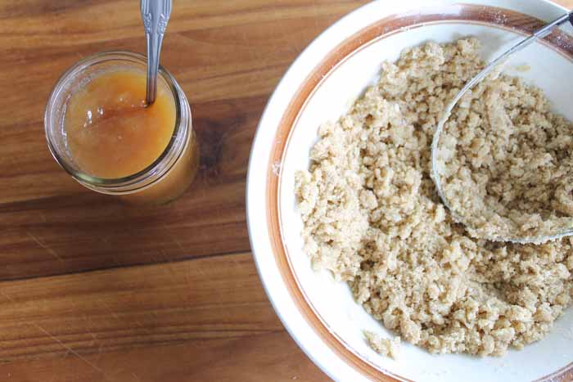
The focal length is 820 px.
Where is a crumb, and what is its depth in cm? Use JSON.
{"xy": [383, 344], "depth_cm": 41.0}
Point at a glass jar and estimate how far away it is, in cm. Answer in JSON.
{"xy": [154, 174], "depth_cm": 41.8}
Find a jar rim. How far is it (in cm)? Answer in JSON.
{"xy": [152, 167], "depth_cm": 41.0}
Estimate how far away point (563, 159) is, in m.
0.434
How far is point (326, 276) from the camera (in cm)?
42.2
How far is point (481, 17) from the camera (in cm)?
41.7
